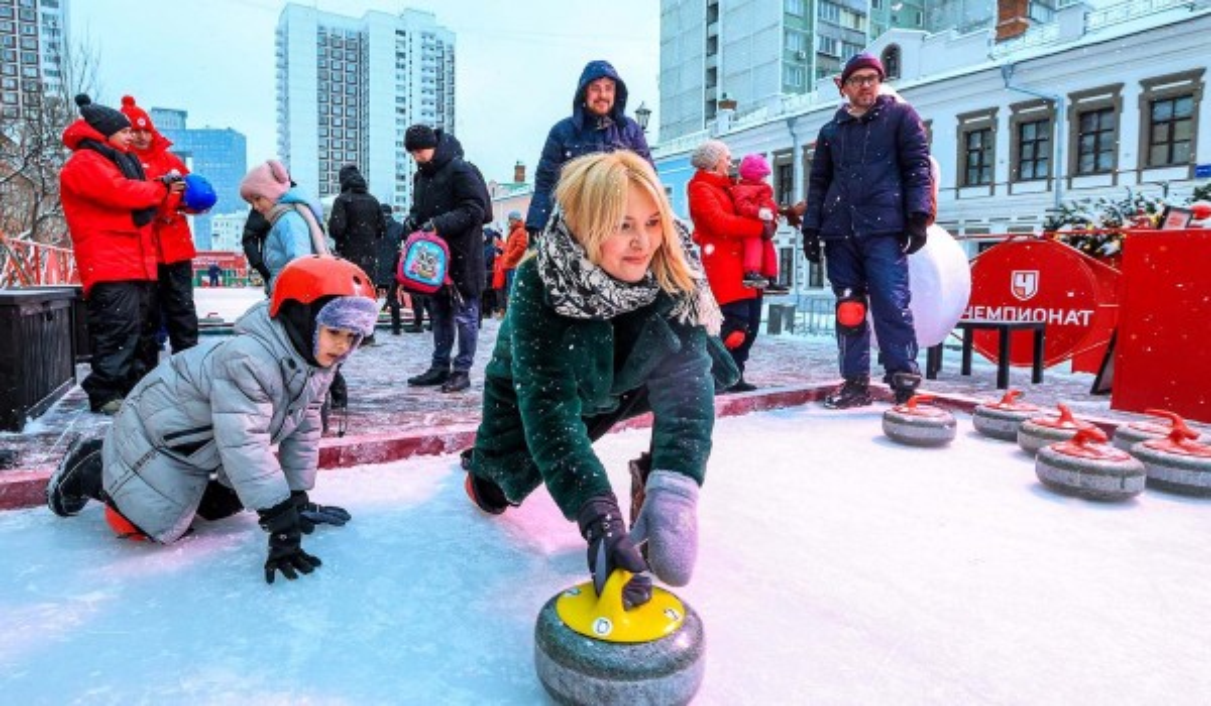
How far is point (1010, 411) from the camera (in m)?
3.182
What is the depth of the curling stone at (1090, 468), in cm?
231.2
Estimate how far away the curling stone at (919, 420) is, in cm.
306.1
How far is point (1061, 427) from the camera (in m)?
2.820
